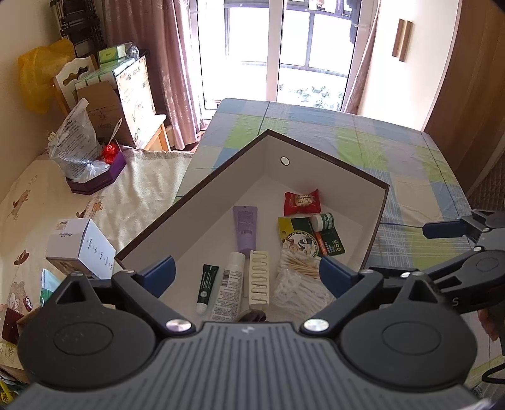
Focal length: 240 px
camera-frame move from the dark green tube located at [207, 285] to the white carton located at [80, 248]: 14.3 in left, 0.2 in up and 5.6 in forward
To place the plastic bag located at [93, 173] at the red snack packet, the robot would have to move it horizontally to the right in the image.
Vertical direction in the photo, the plastic bag located at [93, 173] to the white tube located at [230, 285]: down.
If the robot picked up the purple tube located at [245, 225], it would carry it to the white carton located at [80, 248] by moving it to the left in the frame.
Horizontal move in the image needed to bring the small jar to the plastic bag located at [93, 173]: left.
toward the plastic bag located at [93, 173], the camera-relative depth direction for the white tube located at [230, 285]: farther
To place the plastic bag located at [93, 173] at the white tube located at [230, 285], the robot would have to move it horizontally to the right in the image.
